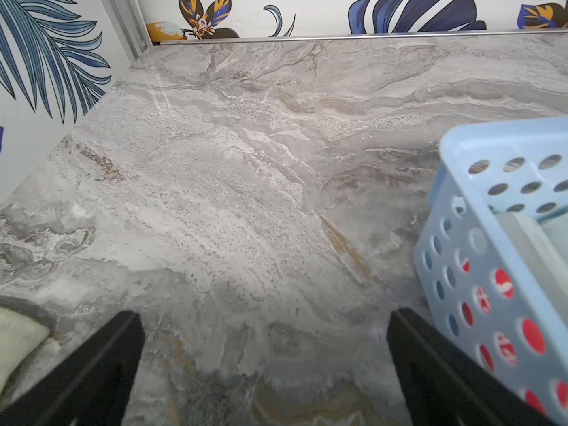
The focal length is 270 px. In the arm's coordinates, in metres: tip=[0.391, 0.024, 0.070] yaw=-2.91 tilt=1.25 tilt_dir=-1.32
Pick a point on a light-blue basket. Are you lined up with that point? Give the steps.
Light-blue basket: pixel (535, 166)
Spot straight below the gripper: (276, 367)
Error right in the image ≈ 0.121 m
Error up in the image ≈ 0.055 m
Image right, in the arm's axes = (cos(yaw), sin(yaw)) = (cos(-2.91), sin(-2.91)) = (-0.973, -0.230)
Image up, in the arm's axes = (-sin(yaw), cos(yaw)) = (0.230, -0.973)
Move = error right × image right + error up × image up = 0.121 × (-0.973, -0.230) + 0.055 × (0.230, -0.973) = (-0.105, -0.081) m
Target = tip + move = (0.391, 0.024) + (-0.105, -0.081) = (0.286, -0.057) m
Length of the move = √((-0.105)² + (-0.081)²) = 0.133 m
Lined up (within 0.02 m)? 0.133 ≥ 0.02, so no
